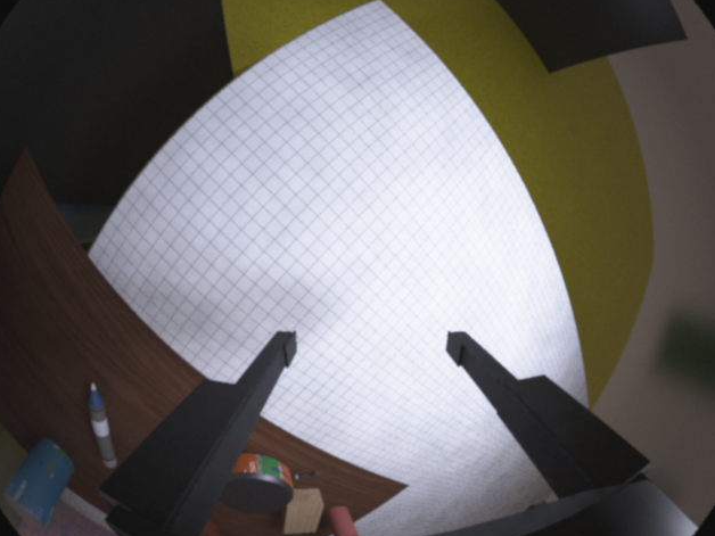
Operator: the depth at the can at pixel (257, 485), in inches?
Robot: about 7.2 in
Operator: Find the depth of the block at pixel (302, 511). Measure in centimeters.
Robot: about 21.6 cm
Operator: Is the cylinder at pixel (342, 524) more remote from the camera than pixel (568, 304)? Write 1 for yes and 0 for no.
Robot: 0
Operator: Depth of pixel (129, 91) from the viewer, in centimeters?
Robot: about 32.0 cm
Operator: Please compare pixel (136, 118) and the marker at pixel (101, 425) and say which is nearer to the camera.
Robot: the marker at pixel (101, 425)
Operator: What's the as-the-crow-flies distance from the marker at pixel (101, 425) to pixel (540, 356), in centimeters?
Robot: about 57.9 cm
